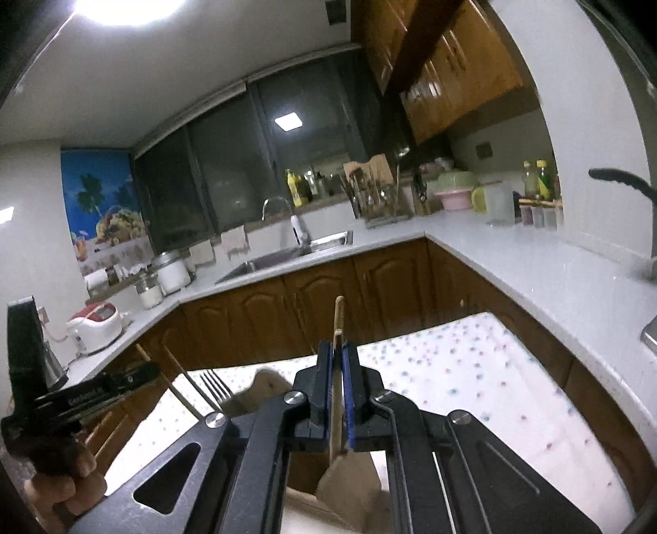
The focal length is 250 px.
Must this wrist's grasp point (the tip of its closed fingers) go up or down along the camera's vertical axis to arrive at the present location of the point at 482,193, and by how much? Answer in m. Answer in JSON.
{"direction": "up", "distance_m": 0.383}

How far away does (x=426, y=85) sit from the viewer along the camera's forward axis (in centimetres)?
95.4

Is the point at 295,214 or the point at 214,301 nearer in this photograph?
the point at 214,301

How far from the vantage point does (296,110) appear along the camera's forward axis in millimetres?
1601

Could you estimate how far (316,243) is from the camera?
1.585 metres

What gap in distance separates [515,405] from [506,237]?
0.633 meters

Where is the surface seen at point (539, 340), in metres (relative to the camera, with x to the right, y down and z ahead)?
(0.370, 0.106, 0.334)

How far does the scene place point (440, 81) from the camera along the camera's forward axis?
0.797 metres

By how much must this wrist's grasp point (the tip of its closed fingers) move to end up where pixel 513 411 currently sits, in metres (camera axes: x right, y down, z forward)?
(0.230, 0.131, 0.102)

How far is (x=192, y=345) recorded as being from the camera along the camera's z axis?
135.0 cm

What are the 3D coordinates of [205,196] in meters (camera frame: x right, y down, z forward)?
(-1.078, -0.716, 1.848)

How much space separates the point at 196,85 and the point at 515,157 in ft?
7.131

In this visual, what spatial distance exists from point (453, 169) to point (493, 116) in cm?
74.6

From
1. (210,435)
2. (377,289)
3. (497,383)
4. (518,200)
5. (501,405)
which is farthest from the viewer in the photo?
(377,289)

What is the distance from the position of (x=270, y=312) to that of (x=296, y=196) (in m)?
0.797

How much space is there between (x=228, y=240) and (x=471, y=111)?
1708 millimetres

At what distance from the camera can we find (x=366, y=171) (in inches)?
54.57

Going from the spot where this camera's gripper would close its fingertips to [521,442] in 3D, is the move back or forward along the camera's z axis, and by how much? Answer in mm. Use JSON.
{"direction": "forward", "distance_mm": 57}

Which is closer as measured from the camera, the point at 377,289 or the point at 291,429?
the point at 291,429

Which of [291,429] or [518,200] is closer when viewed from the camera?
[291,429]

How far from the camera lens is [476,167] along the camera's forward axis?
4.300ft

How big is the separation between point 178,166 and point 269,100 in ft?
3.203

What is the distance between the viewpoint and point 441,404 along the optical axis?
301 mm

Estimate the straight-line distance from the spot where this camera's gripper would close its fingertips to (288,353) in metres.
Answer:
1.334

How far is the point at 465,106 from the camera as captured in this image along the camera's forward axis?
723 mm

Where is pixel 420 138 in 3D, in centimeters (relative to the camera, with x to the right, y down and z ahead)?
(56.4, -92.9, 138.4)

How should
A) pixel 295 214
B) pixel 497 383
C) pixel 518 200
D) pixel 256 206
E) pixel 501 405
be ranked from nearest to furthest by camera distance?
1. pixel 501 405
2. pixel 497 383
3. pixel 518 200
4. pixel 295 214
5. pixel 256 206
